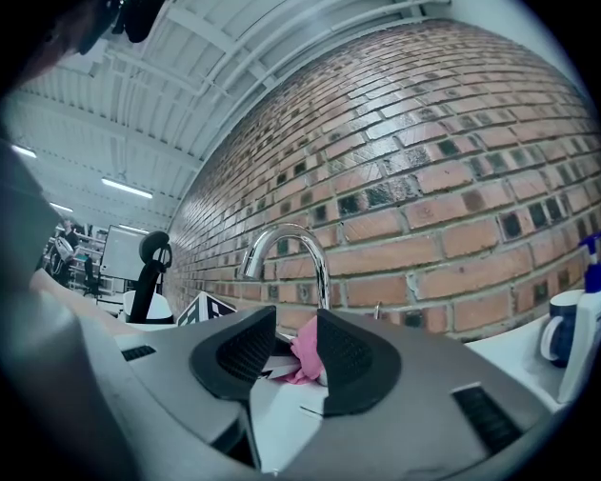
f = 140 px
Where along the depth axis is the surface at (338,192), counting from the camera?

about 33 centimetres

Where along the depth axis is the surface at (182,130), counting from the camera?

about 134 centimetres

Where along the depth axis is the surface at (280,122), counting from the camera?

about 58 centimetres

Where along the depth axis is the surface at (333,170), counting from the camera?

about 35 centimetres

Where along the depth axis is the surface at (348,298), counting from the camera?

about 27 centimetres

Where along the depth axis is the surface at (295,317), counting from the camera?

about 33 centimetres

